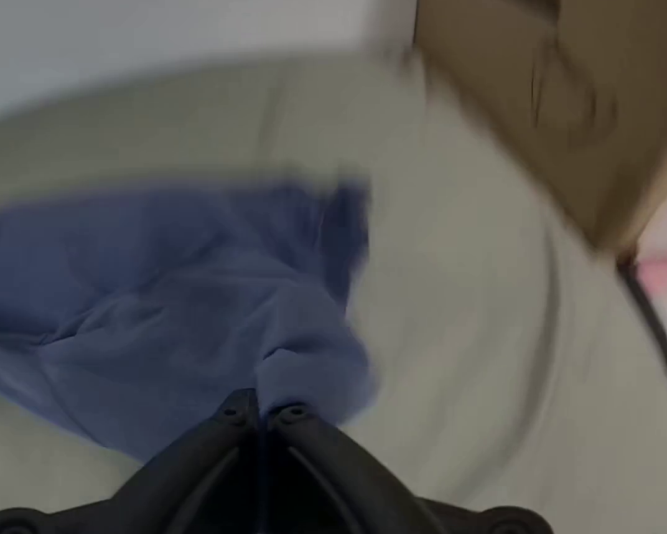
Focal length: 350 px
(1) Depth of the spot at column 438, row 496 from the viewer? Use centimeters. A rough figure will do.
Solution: 18 centimetres
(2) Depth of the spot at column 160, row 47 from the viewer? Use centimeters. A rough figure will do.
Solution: 55 centimetres
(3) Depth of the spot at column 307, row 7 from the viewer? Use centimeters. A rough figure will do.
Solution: 57 centimetres
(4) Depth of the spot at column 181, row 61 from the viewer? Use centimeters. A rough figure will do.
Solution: 58 centimetres
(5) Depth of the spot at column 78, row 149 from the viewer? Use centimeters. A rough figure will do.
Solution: 38 centimetres
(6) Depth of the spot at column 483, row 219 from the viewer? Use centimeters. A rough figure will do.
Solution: 33 centimetres
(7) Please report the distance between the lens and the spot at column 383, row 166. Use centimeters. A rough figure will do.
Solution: 37 centimetres
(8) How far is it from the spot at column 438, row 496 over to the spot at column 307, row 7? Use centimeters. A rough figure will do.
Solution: 76 centimetres
